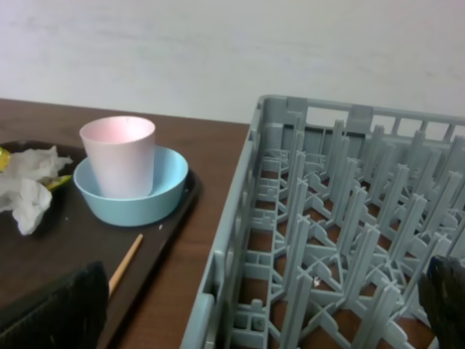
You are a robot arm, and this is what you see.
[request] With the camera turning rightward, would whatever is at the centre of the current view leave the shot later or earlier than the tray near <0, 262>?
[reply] Later.
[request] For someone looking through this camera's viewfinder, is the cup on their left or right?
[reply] Left.
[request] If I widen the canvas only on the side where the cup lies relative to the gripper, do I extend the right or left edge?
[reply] Left.
